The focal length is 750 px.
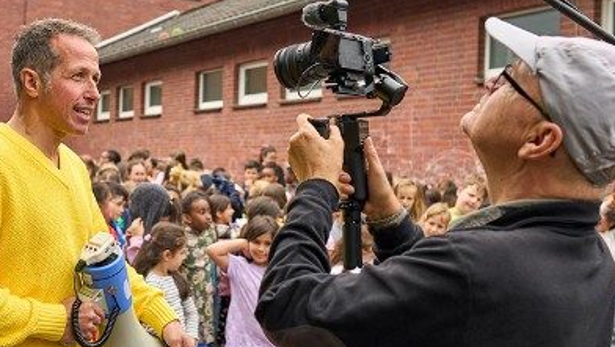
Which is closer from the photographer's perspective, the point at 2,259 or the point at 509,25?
the point at 509,25

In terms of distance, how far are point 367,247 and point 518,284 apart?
4065 millimetres

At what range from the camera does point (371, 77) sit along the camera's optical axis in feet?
5.82

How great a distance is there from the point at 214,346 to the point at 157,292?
4064mm

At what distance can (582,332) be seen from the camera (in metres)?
1.51

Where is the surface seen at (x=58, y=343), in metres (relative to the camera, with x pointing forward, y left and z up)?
(2.19, 0.75, -0.51)

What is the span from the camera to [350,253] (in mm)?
1758

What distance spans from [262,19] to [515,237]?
1247 cm

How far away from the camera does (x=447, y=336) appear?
1.37m

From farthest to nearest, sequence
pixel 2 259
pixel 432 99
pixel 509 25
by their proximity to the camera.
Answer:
pixel 432 99, pixel 2 259, pixel 509 25

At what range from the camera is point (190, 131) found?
16.1 meters

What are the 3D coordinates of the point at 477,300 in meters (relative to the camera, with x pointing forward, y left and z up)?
(1.37, -0.29, -0.22)

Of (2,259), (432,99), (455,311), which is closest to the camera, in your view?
(455,311)

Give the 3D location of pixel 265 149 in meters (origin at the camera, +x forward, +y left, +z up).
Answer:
(11.50, 0.65, 0.36)

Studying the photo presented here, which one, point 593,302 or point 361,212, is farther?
point 361,212

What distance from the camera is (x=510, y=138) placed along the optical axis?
1.59 metres

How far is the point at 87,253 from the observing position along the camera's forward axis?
2.14 m

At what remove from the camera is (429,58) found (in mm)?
10767

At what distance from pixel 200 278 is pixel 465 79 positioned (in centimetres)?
584

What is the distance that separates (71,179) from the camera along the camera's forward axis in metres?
2.38

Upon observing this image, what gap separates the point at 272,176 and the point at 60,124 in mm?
7116

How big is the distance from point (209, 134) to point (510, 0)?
24.6 ft

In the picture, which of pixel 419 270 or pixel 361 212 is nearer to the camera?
pixel 419 270
